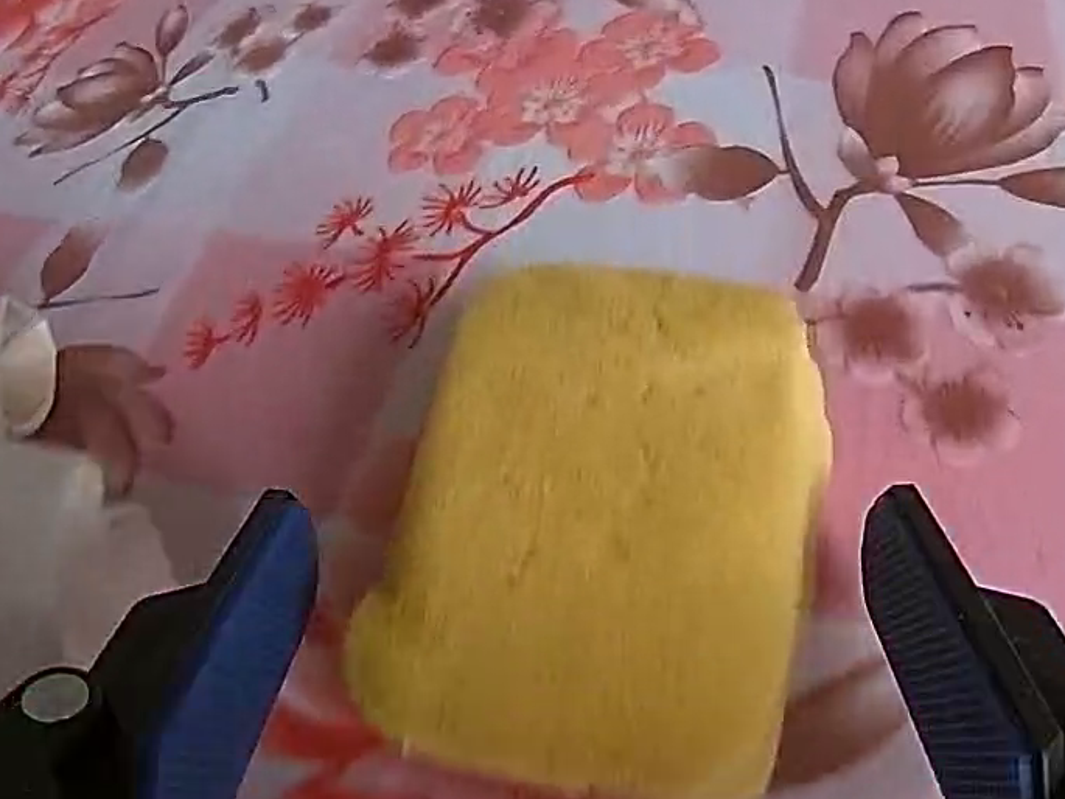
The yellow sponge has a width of 0.047 m.
